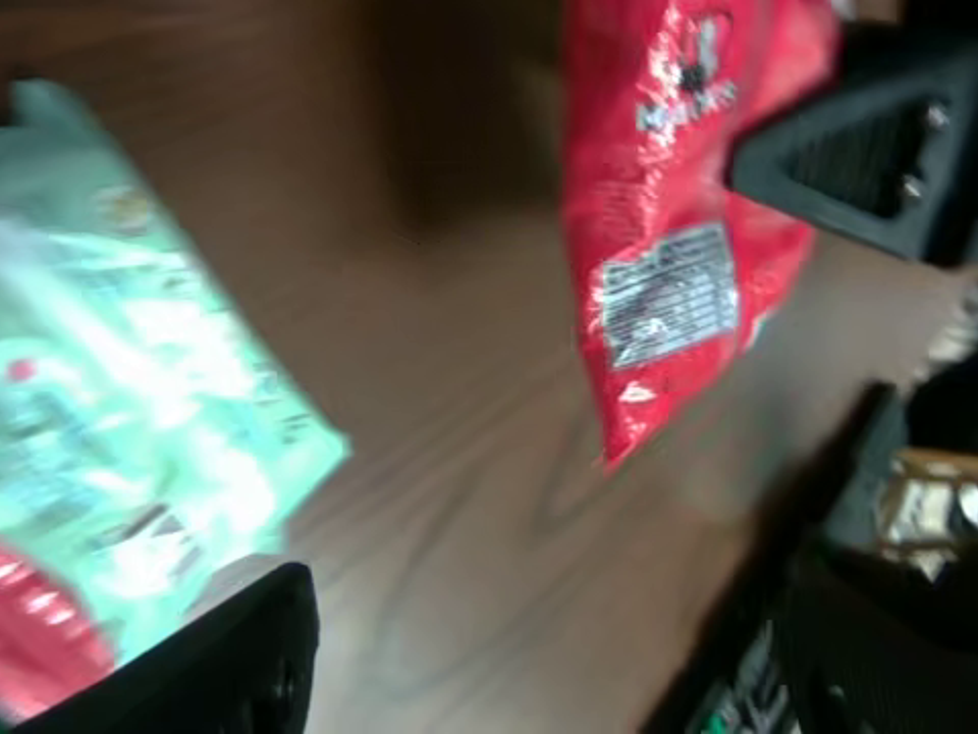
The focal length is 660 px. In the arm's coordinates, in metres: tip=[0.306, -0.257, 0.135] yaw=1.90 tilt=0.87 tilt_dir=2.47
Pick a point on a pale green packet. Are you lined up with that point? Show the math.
Pale green packet: pixel (96, 408)
Where the gripper would land, going straight down: (216, 466)
Offset right in the image ≈ -0.030 m
Offset up in the image ≈ 0.019 m
Image right, in the arm's axes = (cos(yaw), sin(yaw)) = (cos(1.90), sin(1.90)) = (-0.323, 0.946)
Image up, in the arm's axes = (-sin(yaw), cos(yaw)) = (-0.946, -0.323)
Move = offset right × image right + offset up × image up = -0.030 × (-0.323, 0.946) + 0.019 × (-0.946, -0.323) = (-0.008, -0.035) m
Target = tip + move = (0.306, -0.257) + (-0.008, -0.035) = (0.298, -0.292) m
Distance to move = √((-0.008)² + (-0.035)²) = 0.036 m
Lined up (within 0.02 m)? 0.036 ≥ 0.02, so no
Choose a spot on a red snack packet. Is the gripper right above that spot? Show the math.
Red snack packet: pixel (685, 68)
Where the gripper would land, going straight down: (216, 466)
Offset right in the image ≈ 0.065 m
Offset up in the image ≈ 0.099 m
Image right, in the arm's axes = (cos(yaw), sin(yaw)) = (cos(1.90), sin(1.90)) = (-0.323, 0.946)
Image up, in the arm's axes = (-sin(yaw), cos(yaw)) = (-0.946, -0.323)
Move = offset right × image right + offset up × image up = 0.065 × (-0.323, 0.946) + 0.099 × (-0.946, -0.323) = (-0.115, 0.030) m
Target = tip + move = (0.306, -0.257) + (-0.115, 0.030) = (0.191, -0.227) m
Distance to move = √((-0.115)² + 0.030²) = 0.119 m
Lined up (within 0.02 m)? 0.119 ≥ 0.02, so no
